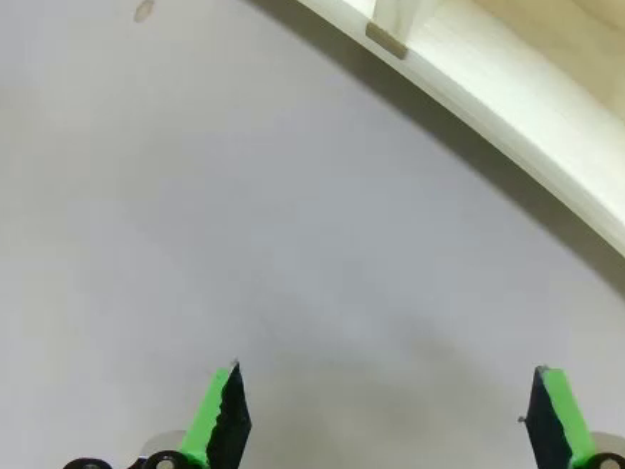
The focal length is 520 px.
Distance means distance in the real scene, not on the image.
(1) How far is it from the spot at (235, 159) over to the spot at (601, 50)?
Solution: approx 0.187 m
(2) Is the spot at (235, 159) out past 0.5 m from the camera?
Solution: No.
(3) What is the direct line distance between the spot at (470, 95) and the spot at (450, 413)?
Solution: Around 0.154 m.
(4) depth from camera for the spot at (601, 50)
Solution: I'd say 0.203 m.
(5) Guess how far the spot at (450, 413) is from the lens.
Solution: Looks like 0.245 m.
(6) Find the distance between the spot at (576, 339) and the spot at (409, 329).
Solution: I get 0.095 m.
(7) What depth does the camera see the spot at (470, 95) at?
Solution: I'd say 0.199 m.
